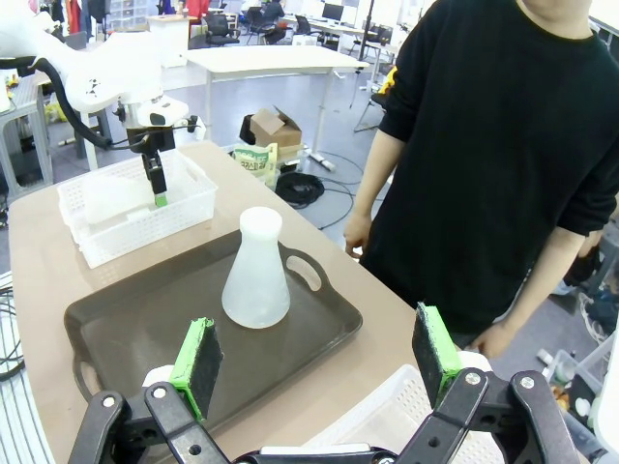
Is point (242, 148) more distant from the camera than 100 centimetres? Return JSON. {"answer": true}
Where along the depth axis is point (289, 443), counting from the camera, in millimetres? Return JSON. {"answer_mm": 381}
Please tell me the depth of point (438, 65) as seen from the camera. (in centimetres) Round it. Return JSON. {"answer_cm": 47}
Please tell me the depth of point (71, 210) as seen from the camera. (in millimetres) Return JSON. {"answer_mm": 612}
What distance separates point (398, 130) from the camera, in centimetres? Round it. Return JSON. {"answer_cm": 65}
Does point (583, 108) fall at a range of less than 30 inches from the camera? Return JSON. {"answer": true}
